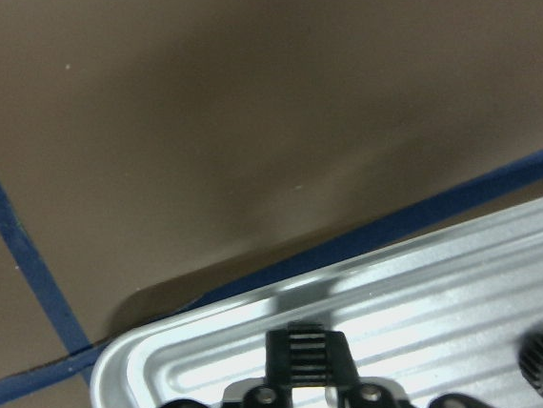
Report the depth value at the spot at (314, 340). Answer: roughly 149 mm
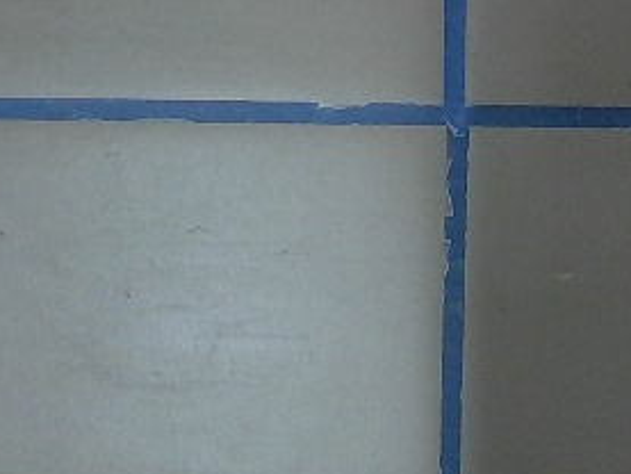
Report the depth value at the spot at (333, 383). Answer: roughly 505 mm
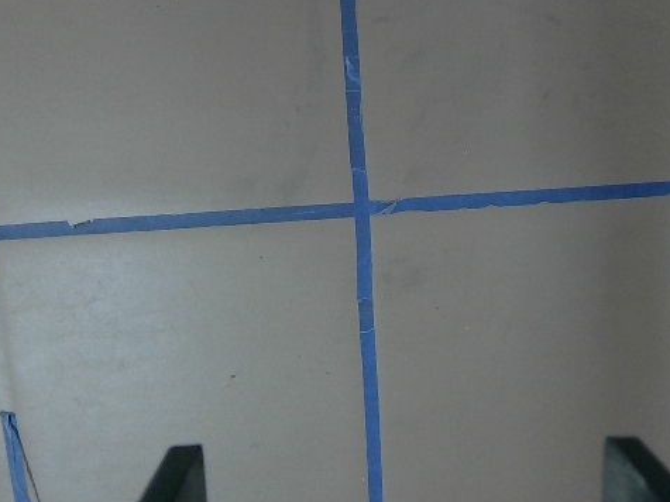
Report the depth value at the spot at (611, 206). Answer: roughly 439 mm
